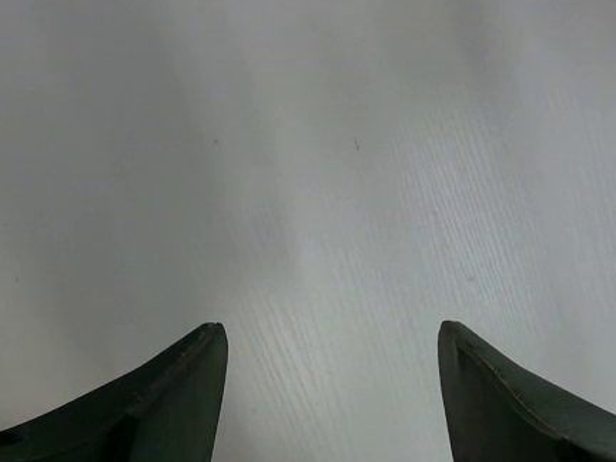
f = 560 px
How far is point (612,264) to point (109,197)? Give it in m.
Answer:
0.335 m
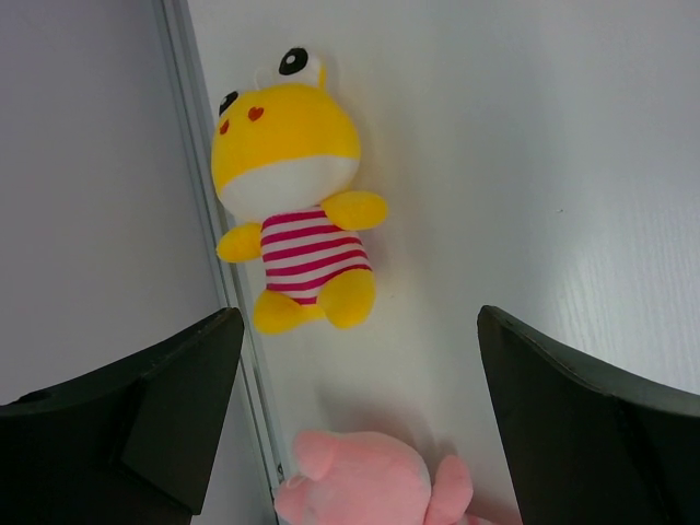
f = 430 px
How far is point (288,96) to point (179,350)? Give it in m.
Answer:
0.222 m
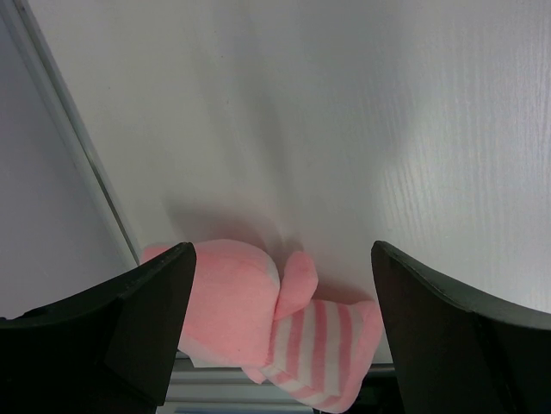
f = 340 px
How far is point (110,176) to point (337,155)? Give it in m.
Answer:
0.204 m
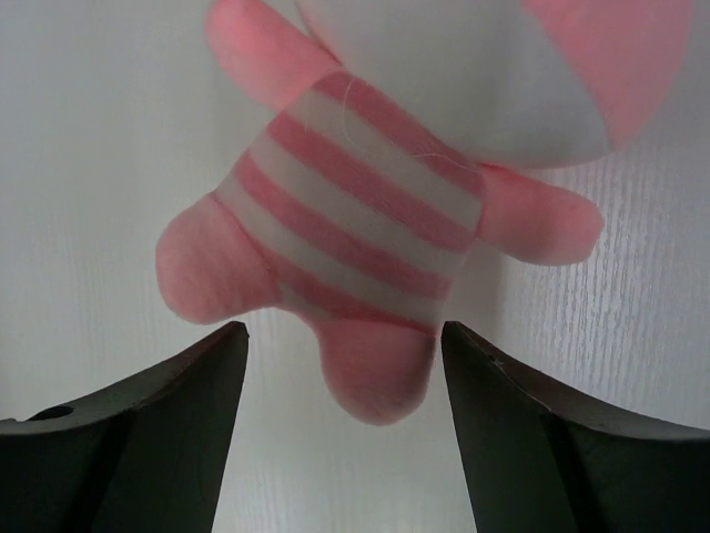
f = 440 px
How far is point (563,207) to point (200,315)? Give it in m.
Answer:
0.115 m
